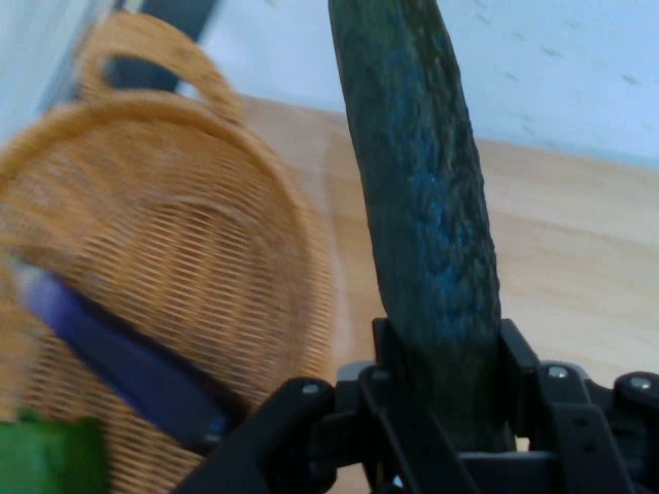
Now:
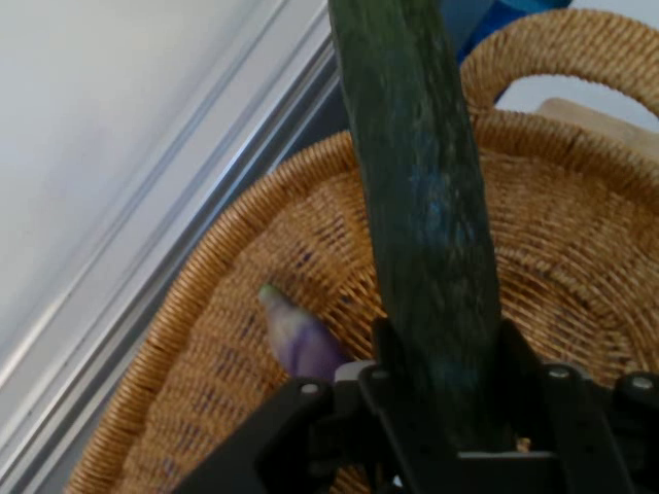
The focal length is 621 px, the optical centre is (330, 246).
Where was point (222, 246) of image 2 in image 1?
out of view
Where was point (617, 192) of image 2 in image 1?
[221, 137]
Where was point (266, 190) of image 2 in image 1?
out of view
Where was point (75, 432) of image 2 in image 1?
out of view
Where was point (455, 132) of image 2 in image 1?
moved
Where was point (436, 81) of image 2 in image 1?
moved
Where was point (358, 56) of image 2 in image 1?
moved
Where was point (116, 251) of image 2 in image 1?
out of view
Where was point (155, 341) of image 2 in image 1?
out of view
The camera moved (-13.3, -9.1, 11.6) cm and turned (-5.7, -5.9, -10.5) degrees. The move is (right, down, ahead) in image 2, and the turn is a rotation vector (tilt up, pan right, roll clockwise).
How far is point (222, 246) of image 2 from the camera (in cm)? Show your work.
Match in image 1: out of view, so can't triangulate
Estimated depth ≈ 34.3 cm
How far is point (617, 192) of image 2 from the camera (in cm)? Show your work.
Match in image 1: (221, 137)
Lens distortion: small
With the camera's turn undone = (221, 137) rotated by (5.7, 5.9, 10.5) degrees = (311, 61)
Shift in x = 311 − 617 = -306 px
Pixels from centre = 311 − 330 = -19 px
Depth = (focal length × move right − pixels from centre × move ahead) ÷ shift = (621 × (-13.3) − (-19) × 11.6) ÷ (-306) = (-8259.3 − (-220.4)) ÷ (-306) = -8038.9 ÷ (-306) = 26.3 cm
